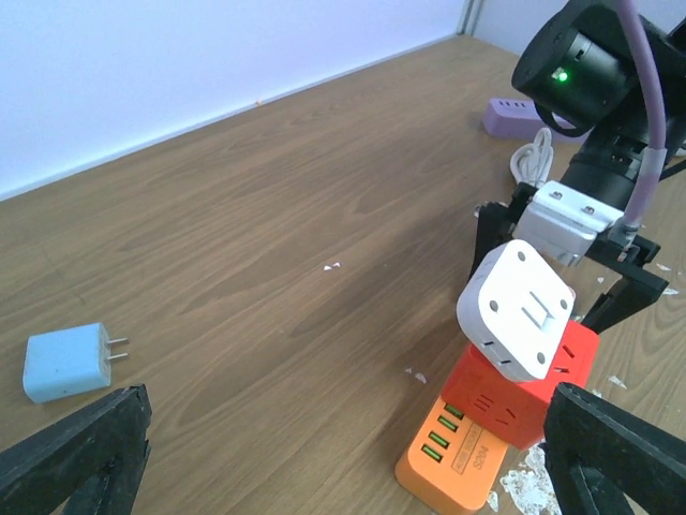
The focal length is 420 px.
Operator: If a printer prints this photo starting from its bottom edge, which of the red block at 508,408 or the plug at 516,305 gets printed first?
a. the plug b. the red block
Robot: b. the red block
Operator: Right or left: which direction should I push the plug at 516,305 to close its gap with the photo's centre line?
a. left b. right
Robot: a. left
